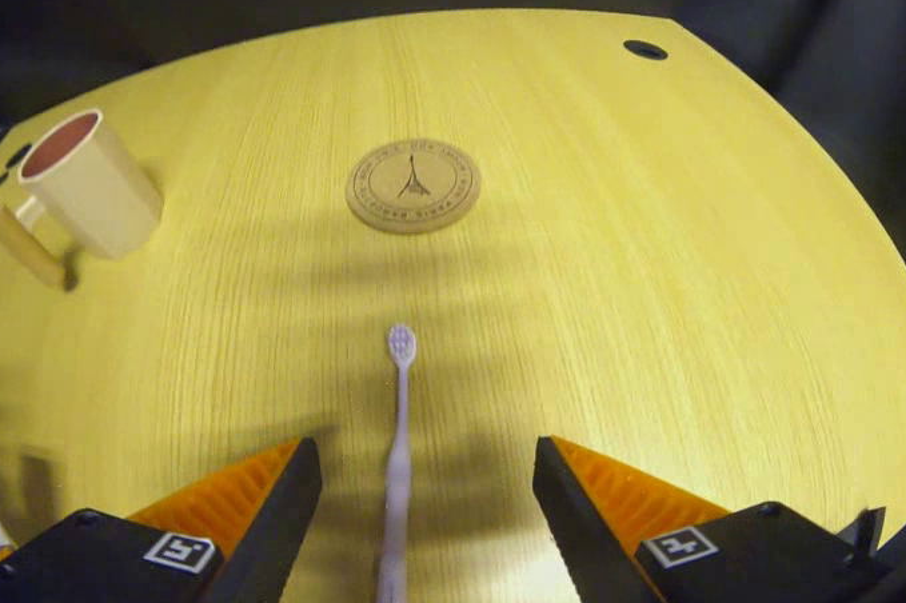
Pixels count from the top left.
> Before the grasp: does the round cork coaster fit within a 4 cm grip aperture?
no
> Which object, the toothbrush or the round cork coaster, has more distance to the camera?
the round cork coaster
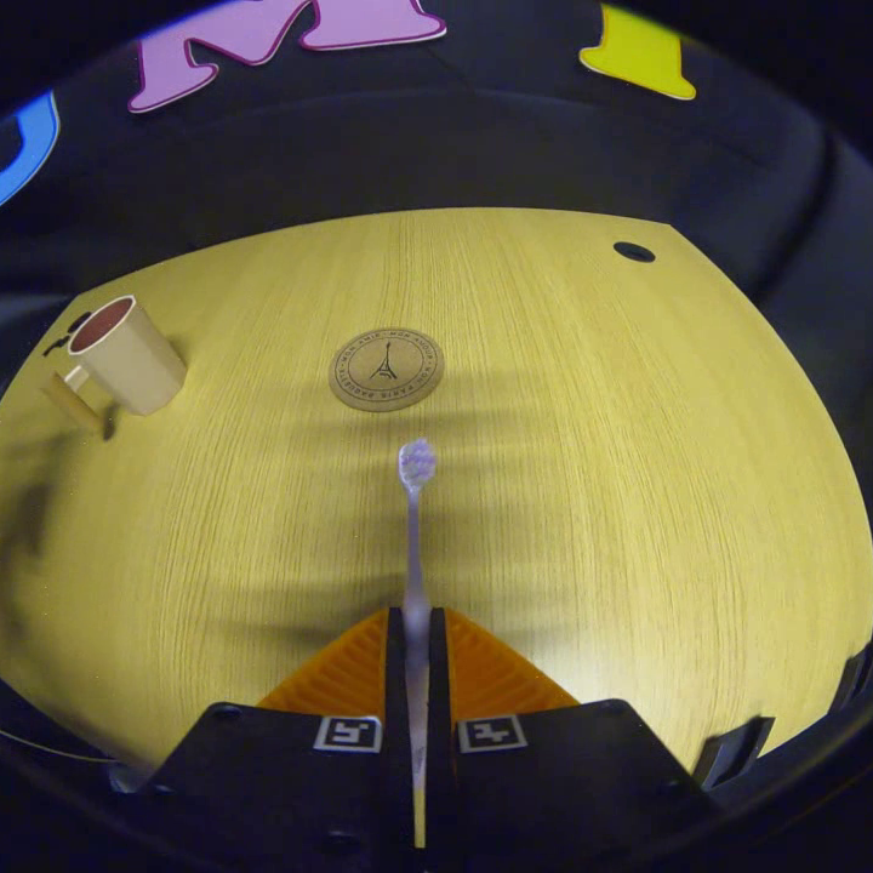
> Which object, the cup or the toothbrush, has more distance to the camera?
the cup
